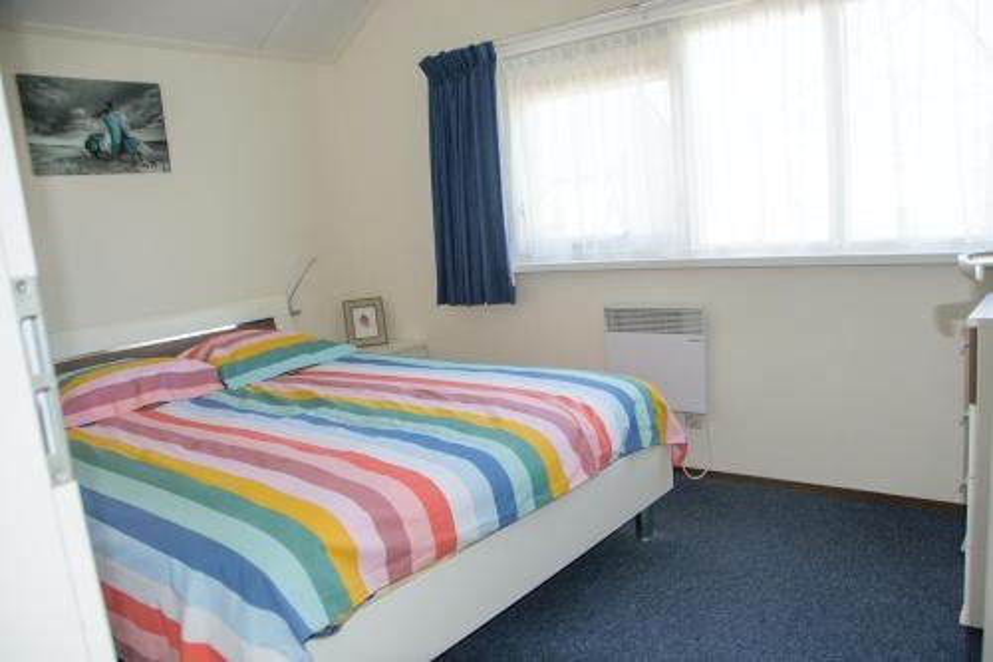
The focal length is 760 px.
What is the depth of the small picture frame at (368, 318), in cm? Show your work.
Edges: (365, 297), (365, 347)
Physical size ≈ 29.1 cm
Size in the image = 347 − 297 = 50 px
Distance = focal length × physical size / size in the image = 760 × 29.1 / 50 = 442.3 cm
